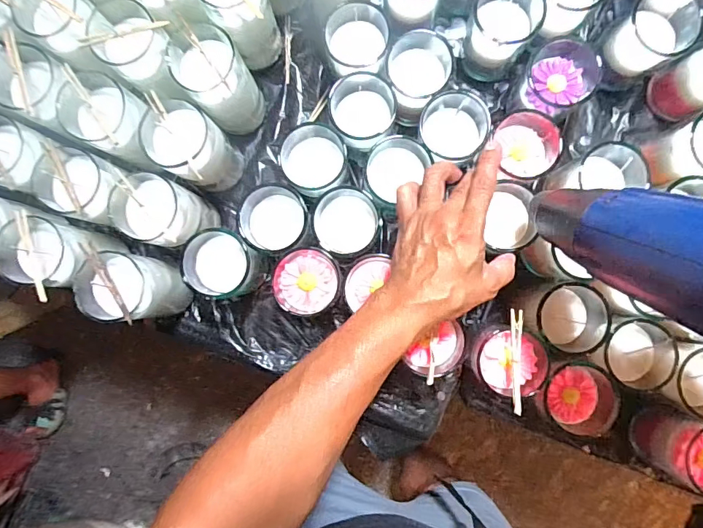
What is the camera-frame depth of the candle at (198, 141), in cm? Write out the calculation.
Edge pixels: (142, 120), (243, 171)
Real span across the view ≈ 12.5 cm
Span in the image = √((243 − 142)² + (171 − 120)²) = 113 px
Focal length ≈ 440 px
Distance from the camera = focal length × real span ÷ span in the image = 440 × 12.5 ÷ 113 = 48.7 cm
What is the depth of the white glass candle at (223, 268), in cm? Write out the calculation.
Edge pixels: (181, 264), (265, 264)
Real span across the view ≈ 9.5 cm
Span in the image = 265 − 181 = 84 px
Distance from the camera = focal length × real span ÷ span in the image = 440 × 9.5 ÷ 84 = 49.8 cm
